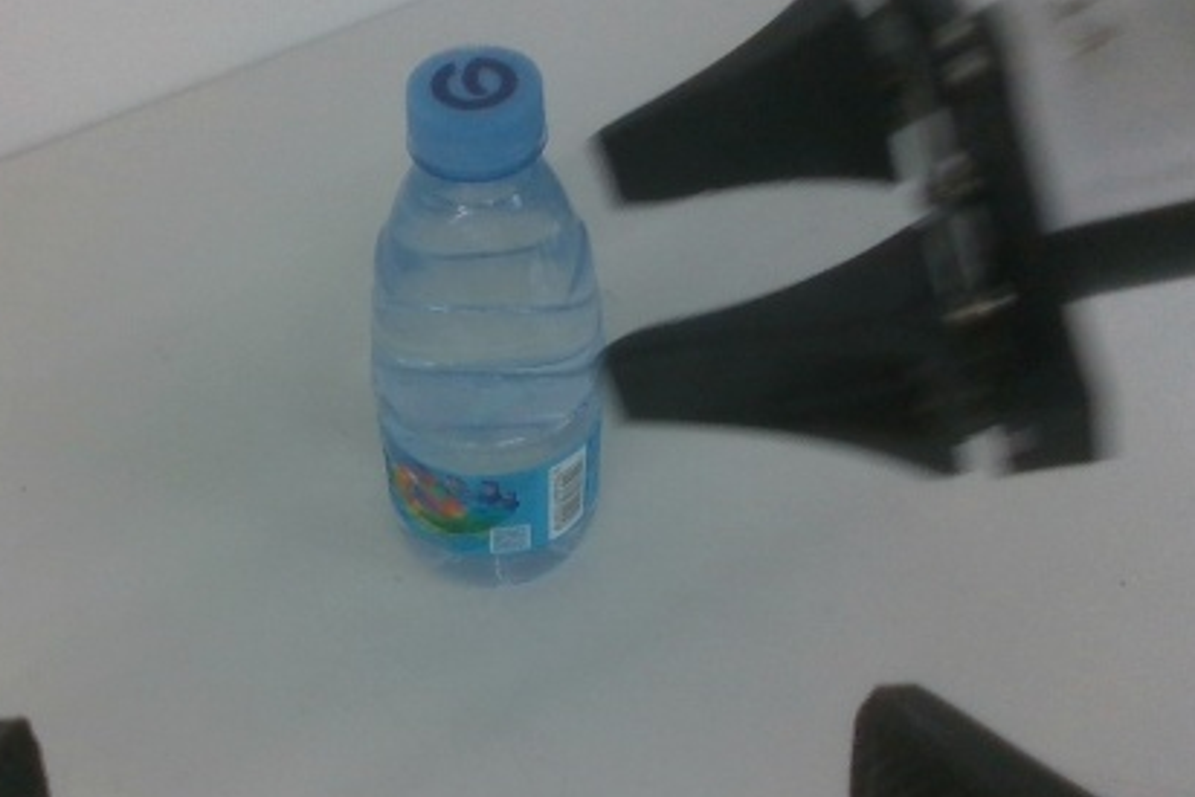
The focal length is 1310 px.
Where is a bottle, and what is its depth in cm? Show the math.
Position in the image: (488, 299)
Opposite edges: (375, 314), (598, 314)
Size in the image = 598 - 375 = 223 px
Physical size ~ 5.7 cm
Distance = focal length * physical size / size in the image = 1310 * 5.7 / 223 = 33.5 cm
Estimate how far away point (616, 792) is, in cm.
35.4
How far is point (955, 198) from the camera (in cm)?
25.1
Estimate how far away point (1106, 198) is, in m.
0.246
